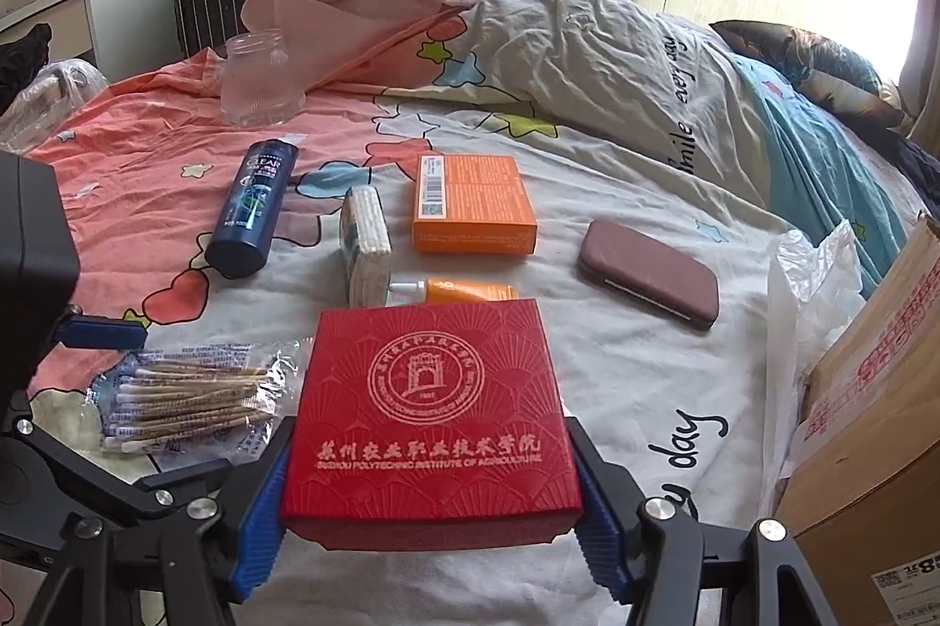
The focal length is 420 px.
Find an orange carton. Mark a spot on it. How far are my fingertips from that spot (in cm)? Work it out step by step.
Where the fingertips would meet: at (433, 433), depth ≈ 12.9 cm
Orange carton: at (472, 203), depth ≈ 25.9 cm
Forward = object depth − fingertip depth = 25.9 − 12.9 = 13.0 cm
Right of the fingertips ≈ 2.6 cm
Down from the fingertips ≈ -10.9 cm
Straight-line distance = √(forward² + right² + down²) = √(13.0² + 2.6² + (-10.9)²) = 17.2 cm
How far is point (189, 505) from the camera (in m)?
0.072
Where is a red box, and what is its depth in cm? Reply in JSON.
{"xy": [430, 438], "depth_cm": 9.6}
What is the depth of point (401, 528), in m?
0.084
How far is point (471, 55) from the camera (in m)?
0.408
